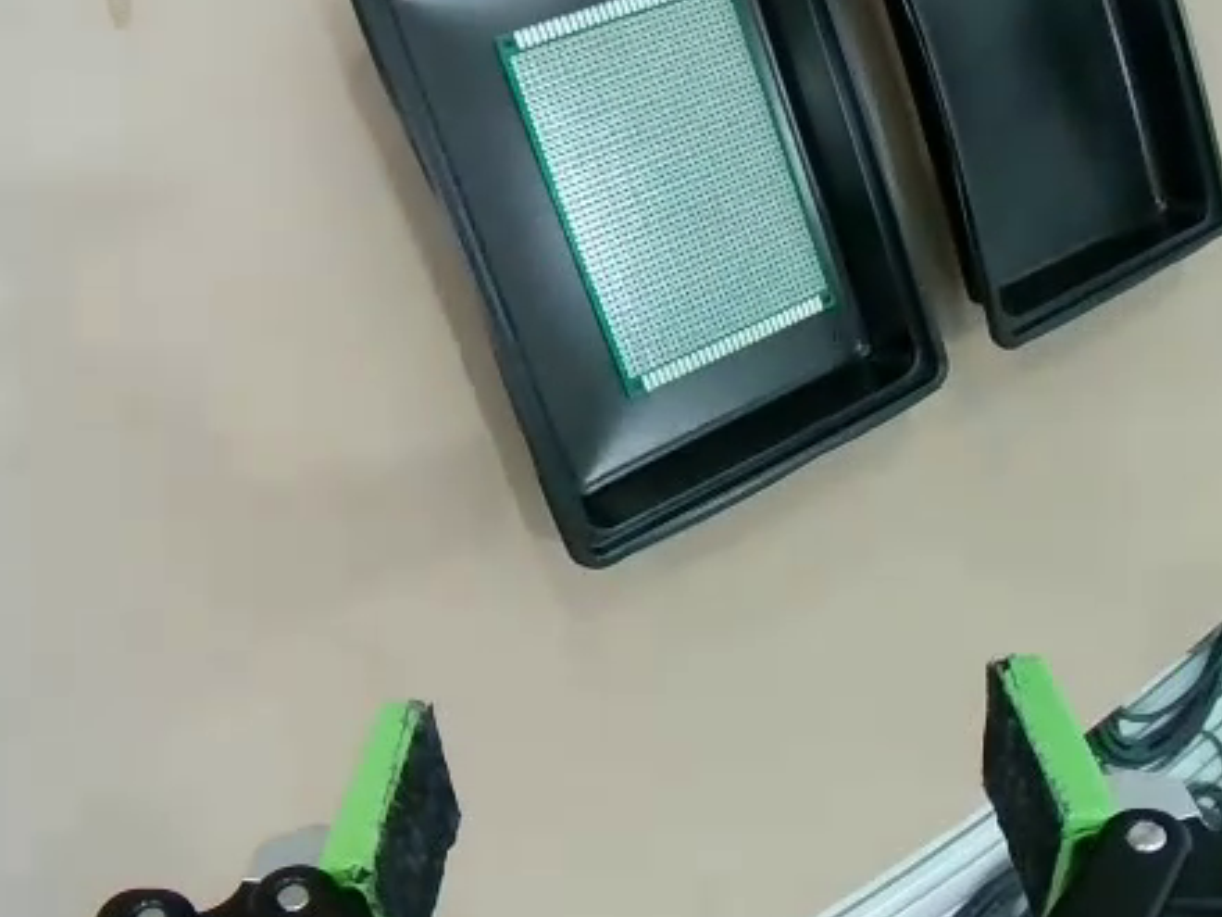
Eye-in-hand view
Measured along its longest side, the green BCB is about 11.8 cm.
